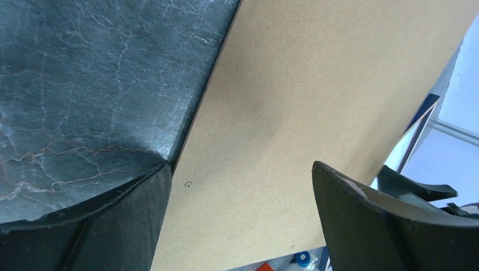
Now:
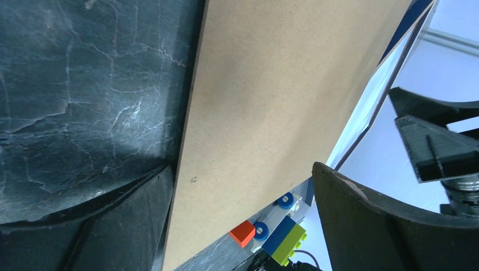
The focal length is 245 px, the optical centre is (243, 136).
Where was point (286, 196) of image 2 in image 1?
[303, 254]
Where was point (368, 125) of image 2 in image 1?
hidden
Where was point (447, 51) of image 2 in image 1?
[456, 141]
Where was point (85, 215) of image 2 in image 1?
on the gripper
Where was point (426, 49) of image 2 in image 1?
[435, 136]
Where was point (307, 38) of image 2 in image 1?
[331, 136]
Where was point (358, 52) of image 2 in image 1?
[369, 143]
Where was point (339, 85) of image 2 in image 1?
[353, 165]
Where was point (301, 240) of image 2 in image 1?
out of view
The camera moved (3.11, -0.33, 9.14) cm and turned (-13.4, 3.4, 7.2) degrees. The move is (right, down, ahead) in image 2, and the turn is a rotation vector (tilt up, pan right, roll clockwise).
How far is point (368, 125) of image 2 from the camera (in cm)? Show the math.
Match in image 1: hidden, so can't triangulate
Depth by eye ~ 76.8 cm
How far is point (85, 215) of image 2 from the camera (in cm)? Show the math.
Match in image 1: it moves with the camera, so can't triangulate
Depth by eye ~ 7.2 cm
